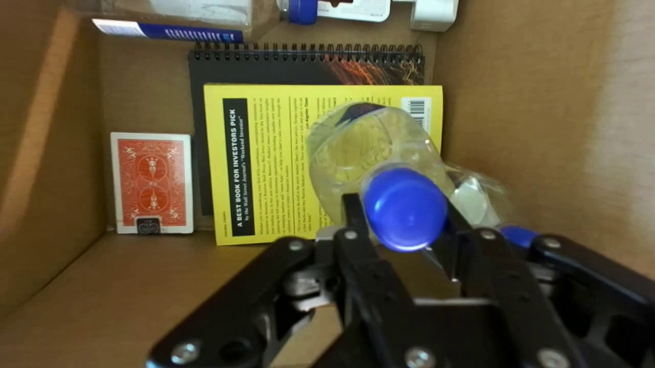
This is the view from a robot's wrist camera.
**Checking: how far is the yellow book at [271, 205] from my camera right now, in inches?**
13.1 inches

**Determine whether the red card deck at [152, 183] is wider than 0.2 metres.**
no

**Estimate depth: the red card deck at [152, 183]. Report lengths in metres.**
0.334 metres

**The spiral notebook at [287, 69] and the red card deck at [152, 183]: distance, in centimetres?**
15.8 centimetres

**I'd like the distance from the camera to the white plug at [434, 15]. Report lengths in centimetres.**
31.3 centimetres

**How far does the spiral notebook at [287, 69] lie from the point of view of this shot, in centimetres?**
34.1 centimetres

